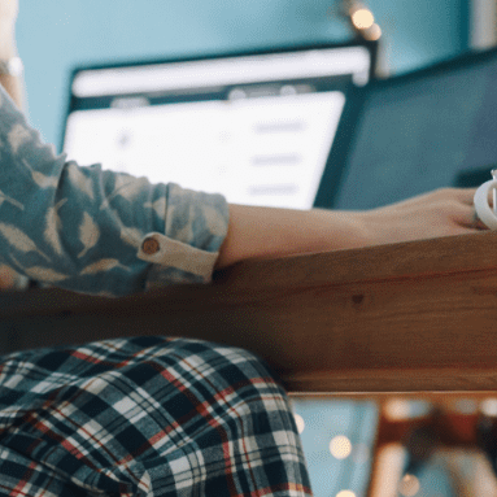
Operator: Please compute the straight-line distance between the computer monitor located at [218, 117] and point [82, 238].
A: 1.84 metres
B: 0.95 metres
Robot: B
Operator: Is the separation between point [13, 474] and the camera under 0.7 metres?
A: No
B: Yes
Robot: A
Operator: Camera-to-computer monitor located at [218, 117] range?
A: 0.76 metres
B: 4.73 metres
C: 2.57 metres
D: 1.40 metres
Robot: C
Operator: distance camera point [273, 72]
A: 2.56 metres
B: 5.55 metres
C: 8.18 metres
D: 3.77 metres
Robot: A
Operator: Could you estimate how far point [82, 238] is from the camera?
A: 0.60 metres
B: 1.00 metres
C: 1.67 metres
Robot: C
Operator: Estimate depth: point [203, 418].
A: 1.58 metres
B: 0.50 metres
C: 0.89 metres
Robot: A
